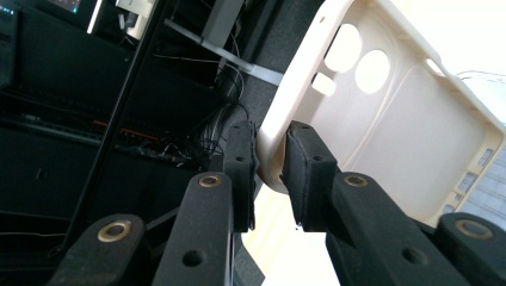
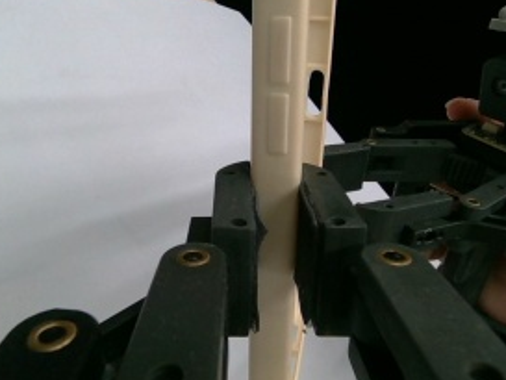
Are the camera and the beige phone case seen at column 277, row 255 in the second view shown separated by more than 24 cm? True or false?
False
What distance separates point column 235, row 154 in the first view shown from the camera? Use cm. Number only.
8.7
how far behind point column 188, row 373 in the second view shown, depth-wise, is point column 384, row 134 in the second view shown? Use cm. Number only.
16.9
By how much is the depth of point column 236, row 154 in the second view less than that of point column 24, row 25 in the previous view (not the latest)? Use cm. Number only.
67.8
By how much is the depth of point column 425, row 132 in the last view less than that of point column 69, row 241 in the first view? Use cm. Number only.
64.5
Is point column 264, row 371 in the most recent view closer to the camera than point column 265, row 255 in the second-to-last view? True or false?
True
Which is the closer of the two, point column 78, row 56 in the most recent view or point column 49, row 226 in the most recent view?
point column 49, row 226 in the most recent view
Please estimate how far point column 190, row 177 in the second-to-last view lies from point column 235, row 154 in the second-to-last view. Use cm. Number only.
136.9
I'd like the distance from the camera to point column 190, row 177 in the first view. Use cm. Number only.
140.3
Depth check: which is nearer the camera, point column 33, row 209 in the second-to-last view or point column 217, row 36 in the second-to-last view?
point column 33, row 209 in the second-to-last view
